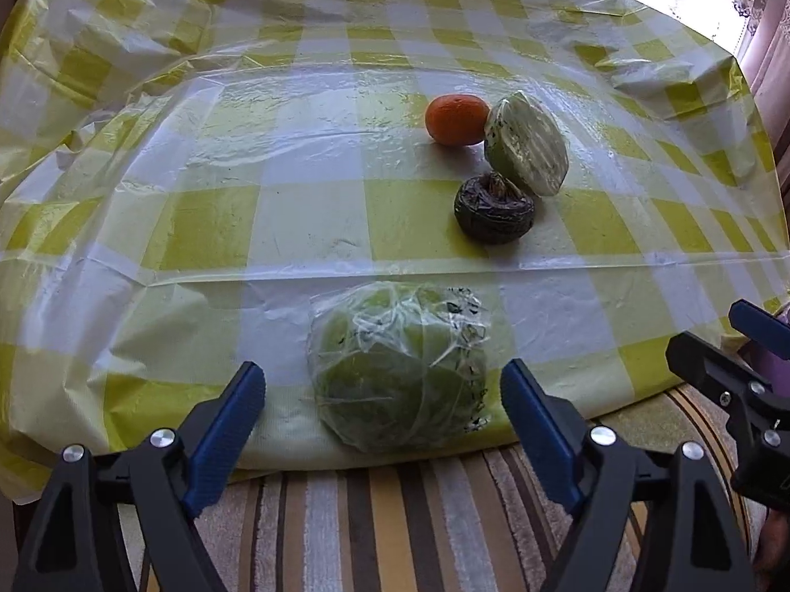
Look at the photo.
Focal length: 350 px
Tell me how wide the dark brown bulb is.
0.04 meters
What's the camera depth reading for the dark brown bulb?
0.16 meters
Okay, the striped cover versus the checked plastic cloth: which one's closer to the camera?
The striped cover
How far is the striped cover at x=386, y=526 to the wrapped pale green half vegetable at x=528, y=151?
0.19 meters
